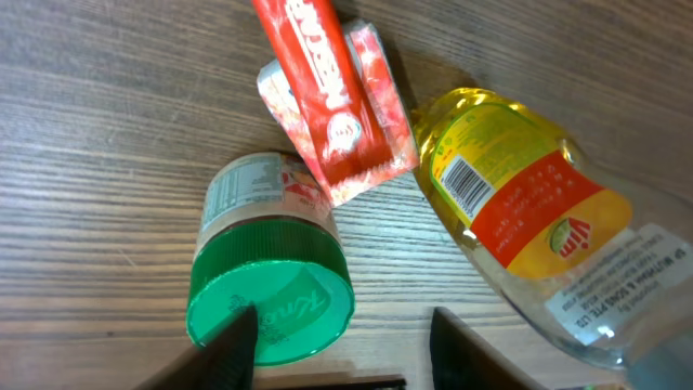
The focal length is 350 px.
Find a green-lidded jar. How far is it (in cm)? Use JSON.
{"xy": [271, 261], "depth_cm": 12.1}
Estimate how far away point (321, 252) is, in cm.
13.2
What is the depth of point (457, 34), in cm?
17.3
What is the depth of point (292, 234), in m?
0.133
